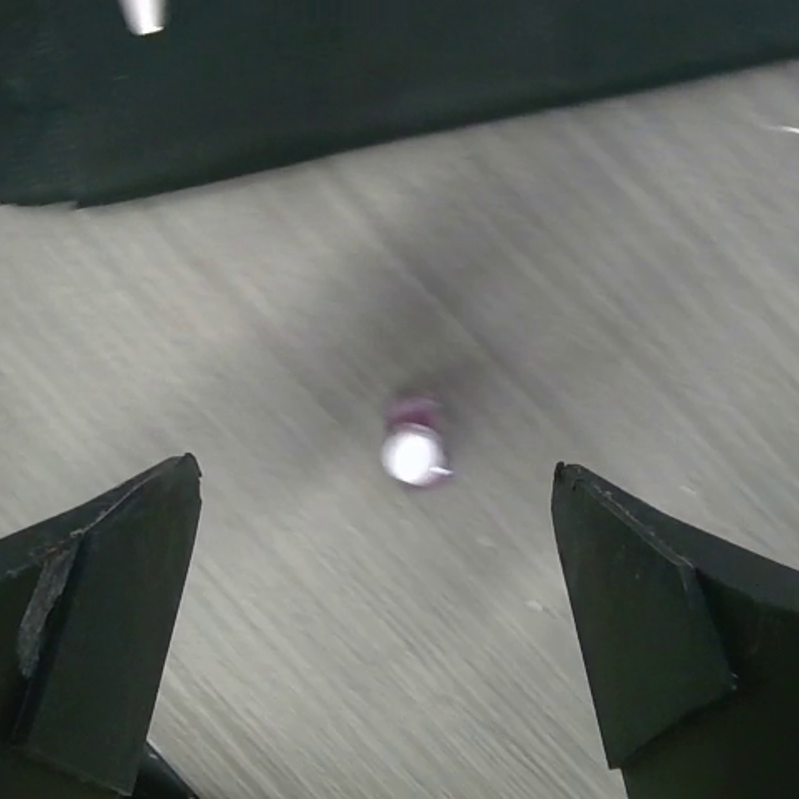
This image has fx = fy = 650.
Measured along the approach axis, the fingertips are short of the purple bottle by 1.4 in.
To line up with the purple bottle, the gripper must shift right.
